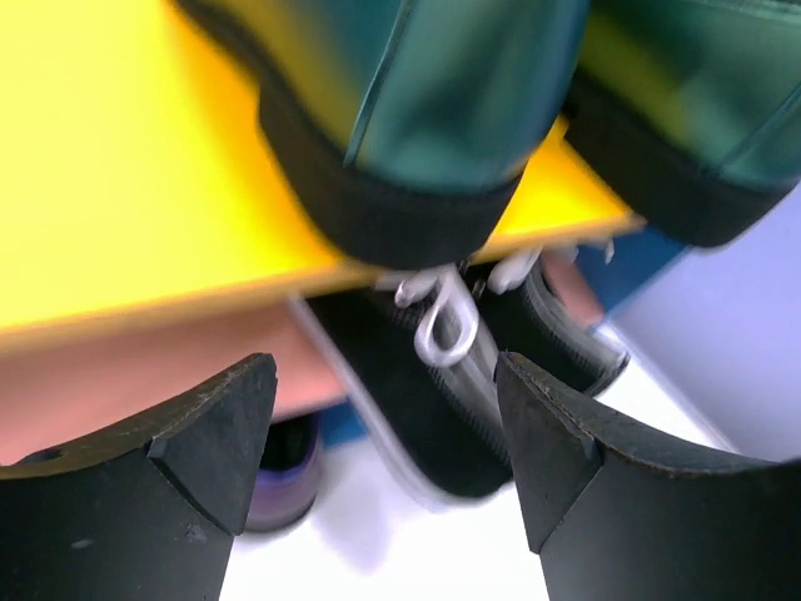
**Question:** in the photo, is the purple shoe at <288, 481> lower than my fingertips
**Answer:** Yep.

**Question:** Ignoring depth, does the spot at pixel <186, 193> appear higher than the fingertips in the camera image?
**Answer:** Yep.

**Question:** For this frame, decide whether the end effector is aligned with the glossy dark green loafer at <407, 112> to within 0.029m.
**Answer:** nope

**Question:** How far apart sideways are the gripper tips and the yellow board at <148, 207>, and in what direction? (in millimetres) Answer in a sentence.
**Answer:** The left-right offset of the yellow board at <148, 207> with respect to the end effector is 73mm to the left.

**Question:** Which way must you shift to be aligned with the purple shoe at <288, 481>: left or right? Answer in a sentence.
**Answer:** Relative to my fingers, the purple shoe at <288, 481> is on my left.

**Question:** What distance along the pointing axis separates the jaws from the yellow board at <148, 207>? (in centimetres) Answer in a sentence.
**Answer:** Moving straight along its axis, the tool tip reaches the level of the yellow board at <148, 207> after 3.7cm.

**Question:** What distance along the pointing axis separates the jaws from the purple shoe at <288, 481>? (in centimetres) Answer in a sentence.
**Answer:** Counting only the direction the gripper points, the purple shoe at <288, 481> is ahead of the jaw tips by 1.6cm.

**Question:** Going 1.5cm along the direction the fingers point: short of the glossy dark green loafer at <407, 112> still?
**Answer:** yep

